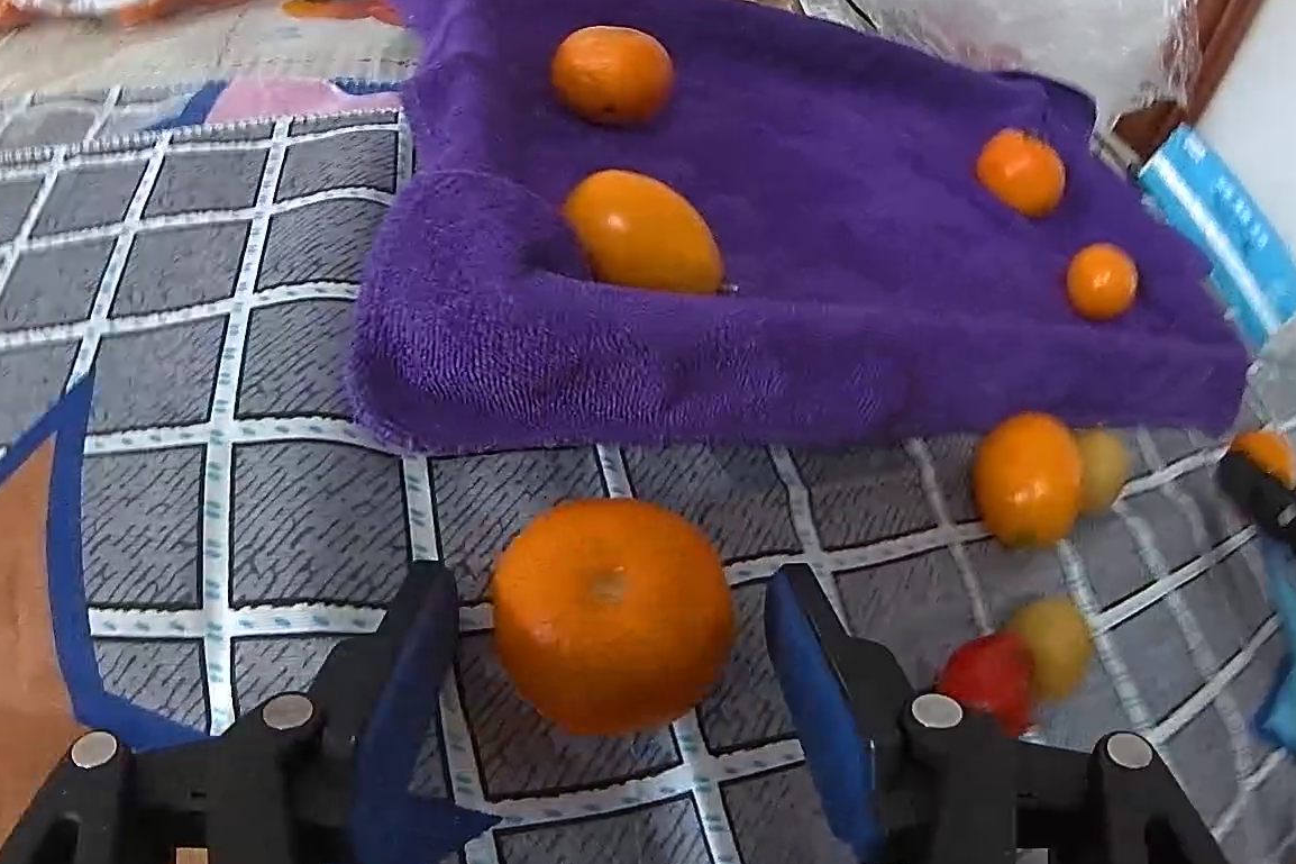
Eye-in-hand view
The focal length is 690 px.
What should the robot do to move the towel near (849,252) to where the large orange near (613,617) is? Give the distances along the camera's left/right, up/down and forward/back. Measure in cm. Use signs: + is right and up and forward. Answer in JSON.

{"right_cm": -8.0, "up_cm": -8.2, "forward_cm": -12.2}

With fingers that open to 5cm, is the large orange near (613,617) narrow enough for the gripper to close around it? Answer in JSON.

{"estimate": true}

